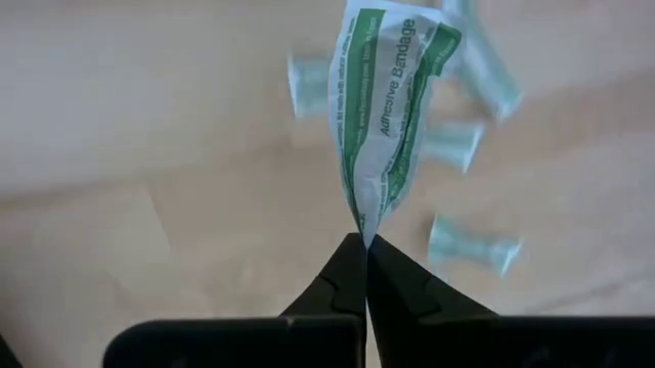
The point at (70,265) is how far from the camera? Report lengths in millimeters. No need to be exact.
205
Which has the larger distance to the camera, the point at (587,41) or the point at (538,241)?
point at (538,241)
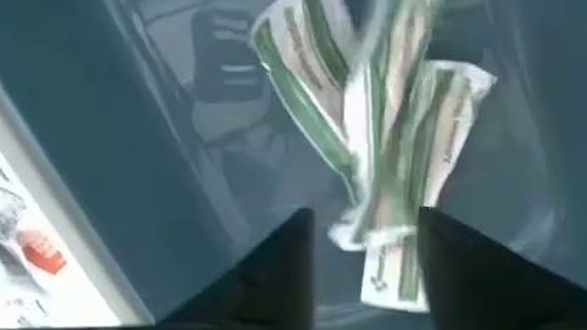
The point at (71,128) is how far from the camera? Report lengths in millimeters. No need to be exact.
119
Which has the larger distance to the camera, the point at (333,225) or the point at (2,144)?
point at (333,225)
